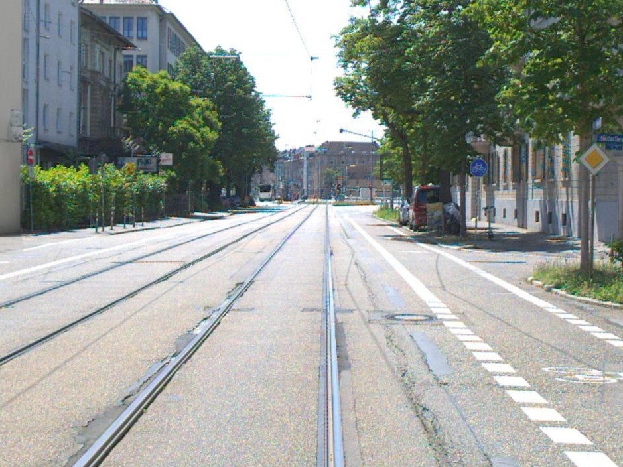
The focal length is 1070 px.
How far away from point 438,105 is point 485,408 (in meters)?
33.0

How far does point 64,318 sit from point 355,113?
5096cm

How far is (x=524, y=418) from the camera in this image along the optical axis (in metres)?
7.71

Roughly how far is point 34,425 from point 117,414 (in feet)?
2.05

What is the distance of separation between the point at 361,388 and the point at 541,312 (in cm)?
663

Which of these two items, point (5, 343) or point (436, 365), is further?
point (5, 343)

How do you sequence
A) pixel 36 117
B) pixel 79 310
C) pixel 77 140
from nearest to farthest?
pixel 79 310, pixel 36 117, pixel 77 140

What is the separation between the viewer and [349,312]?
1465 centimetres

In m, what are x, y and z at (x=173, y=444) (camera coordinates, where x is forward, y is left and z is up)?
(6.85, 0.87, -1.27)

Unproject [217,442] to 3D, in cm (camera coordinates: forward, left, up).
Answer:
(692, 60, -127)

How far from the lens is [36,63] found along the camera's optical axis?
2444 inches

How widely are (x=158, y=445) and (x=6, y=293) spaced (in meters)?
11.0

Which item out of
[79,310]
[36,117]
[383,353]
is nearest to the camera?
[383,353]

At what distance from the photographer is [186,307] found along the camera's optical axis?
14918 millimetres

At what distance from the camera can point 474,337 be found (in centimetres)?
1190

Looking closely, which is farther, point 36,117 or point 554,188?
point 36,117

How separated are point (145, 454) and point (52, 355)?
4.14 metres

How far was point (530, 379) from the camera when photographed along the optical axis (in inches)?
364

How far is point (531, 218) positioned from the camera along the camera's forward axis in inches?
1843

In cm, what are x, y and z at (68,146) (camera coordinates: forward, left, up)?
(7050, 1585, 540)

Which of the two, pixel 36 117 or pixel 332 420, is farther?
pixel 36 117

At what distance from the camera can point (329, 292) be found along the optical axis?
1799 centimetres

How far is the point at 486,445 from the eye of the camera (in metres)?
6.83
